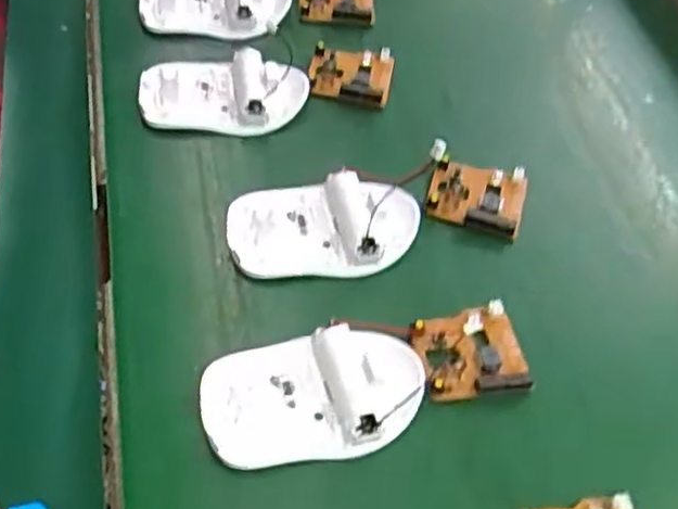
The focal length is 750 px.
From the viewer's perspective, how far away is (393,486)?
1.063 feet

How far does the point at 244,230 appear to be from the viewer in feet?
1.251

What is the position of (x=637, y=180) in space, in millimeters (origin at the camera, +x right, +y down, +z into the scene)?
(163, -41, 447)

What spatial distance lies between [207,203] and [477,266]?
0.147 meters

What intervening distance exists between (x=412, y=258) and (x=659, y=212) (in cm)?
14.2

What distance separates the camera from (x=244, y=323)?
13.98 inches

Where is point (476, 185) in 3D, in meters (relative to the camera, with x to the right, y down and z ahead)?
(0.073, -0.038, 0.430)

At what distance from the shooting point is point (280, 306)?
0.362m

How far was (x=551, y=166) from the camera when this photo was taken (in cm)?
46.8

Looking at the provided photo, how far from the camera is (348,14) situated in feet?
1.659

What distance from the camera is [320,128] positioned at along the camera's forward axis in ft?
1.470

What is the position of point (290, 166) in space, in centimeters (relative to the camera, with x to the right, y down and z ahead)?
(-3.0, -4.9, 42.3)

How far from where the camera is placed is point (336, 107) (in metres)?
0.460

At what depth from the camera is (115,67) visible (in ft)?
1.456
